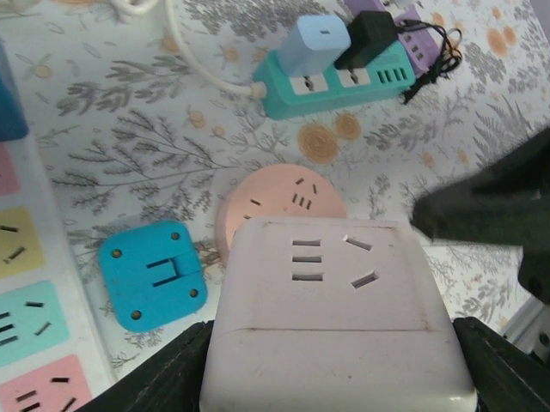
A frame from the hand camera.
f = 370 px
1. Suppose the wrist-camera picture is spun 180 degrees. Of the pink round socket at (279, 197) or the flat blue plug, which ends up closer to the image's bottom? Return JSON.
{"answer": "the pink round socket"}
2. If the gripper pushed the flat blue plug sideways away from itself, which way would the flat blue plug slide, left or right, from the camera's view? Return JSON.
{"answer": "left"}
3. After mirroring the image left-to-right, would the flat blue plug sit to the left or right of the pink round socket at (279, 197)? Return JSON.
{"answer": "right"}
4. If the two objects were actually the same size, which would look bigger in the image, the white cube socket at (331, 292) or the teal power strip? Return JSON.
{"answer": "the white cube socket"}
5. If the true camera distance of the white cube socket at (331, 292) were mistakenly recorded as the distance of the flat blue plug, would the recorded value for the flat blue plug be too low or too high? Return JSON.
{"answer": "too low"}
